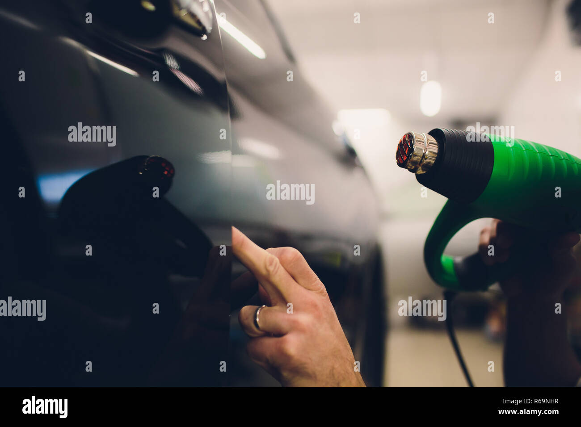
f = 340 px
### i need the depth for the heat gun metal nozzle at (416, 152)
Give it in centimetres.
36cm

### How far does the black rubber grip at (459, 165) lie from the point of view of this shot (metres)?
0.36m

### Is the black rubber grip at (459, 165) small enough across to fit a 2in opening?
nope

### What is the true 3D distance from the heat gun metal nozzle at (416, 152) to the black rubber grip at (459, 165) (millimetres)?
49mm

